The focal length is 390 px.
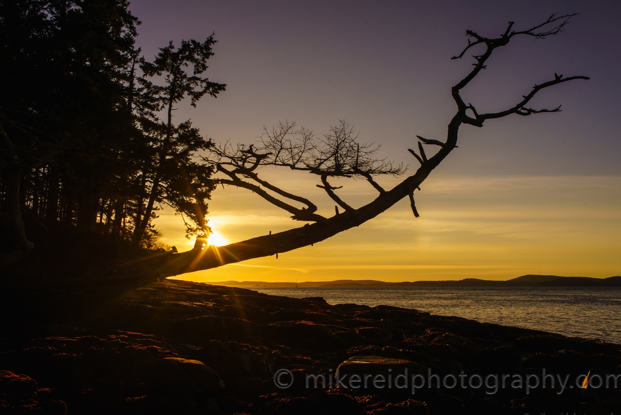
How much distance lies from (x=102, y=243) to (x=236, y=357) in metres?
15.6

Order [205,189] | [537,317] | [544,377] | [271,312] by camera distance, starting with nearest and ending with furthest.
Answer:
[544,377], [271,312], [205,189], [537,317]

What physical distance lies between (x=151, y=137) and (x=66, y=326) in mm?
14354

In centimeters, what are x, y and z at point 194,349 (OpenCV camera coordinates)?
(-242, 298, 821)

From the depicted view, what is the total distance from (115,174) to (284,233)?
11476mm

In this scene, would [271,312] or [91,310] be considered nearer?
[91,310]

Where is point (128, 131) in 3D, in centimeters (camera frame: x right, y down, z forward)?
(-872, -363, 1880)

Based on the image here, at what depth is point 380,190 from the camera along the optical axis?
7835mm

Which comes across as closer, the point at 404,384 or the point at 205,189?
the point at 404,384

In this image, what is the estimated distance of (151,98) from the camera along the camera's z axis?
25.4 metres

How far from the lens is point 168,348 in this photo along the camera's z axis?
25.1 feet

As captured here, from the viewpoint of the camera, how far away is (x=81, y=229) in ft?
65.6

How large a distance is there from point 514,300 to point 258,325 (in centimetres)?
5402

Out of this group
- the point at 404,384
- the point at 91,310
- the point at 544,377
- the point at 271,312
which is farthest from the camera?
the point at 271,312

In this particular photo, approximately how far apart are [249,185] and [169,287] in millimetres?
12146

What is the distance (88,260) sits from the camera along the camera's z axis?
56.0 ft

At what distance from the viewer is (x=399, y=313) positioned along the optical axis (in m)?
18.9

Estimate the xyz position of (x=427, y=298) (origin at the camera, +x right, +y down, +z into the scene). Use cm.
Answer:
(2048, 1576, 6773)

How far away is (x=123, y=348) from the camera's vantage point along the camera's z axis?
21.2 ft

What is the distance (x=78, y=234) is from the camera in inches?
749

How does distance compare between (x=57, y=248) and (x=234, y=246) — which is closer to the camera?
(x=234, y=246)

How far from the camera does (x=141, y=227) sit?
75.9ft

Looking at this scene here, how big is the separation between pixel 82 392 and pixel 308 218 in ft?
14.4
